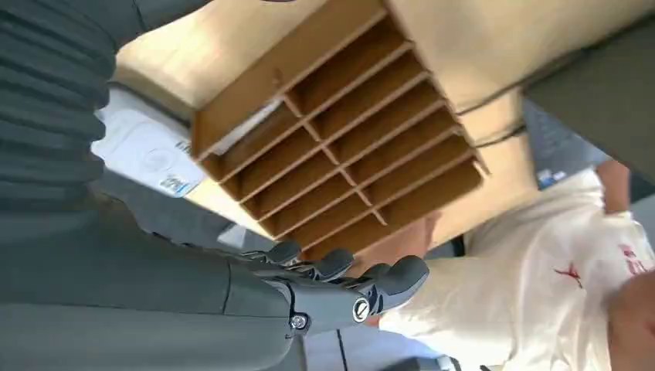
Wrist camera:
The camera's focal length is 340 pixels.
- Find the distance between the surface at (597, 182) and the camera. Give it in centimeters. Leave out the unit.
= 67.9
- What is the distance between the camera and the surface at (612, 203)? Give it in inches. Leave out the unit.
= 26.1
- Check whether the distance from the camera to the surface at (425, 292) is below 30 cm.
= no
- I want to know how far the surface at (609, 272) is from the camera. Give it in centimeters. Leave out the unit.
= 58.5
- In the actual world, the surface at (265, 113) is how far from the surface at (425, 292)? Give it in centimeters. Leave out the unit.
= 48.2
